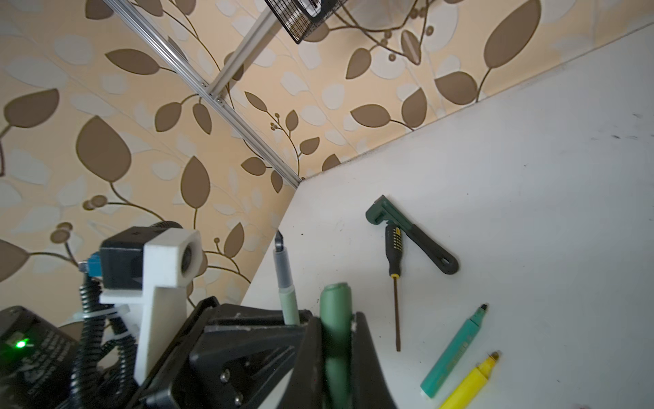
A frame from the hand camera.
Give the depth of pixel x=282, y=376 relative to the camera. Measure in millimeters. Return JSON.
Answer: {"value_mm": 170}
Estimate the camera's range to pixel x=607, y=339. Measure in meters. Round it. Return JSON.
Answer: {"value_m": 0.21}
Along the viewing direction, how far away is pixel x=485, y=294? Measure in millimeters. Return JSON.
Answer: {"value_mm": 287}
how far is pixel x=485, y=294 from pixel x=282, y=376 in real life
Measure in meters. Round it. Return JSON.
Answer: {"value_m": 0.26}
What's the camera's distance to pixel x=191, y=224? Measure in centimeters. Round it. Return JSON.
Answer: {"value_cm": 66}
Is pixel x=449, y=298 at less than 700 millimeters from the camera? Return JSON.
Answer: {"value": true}
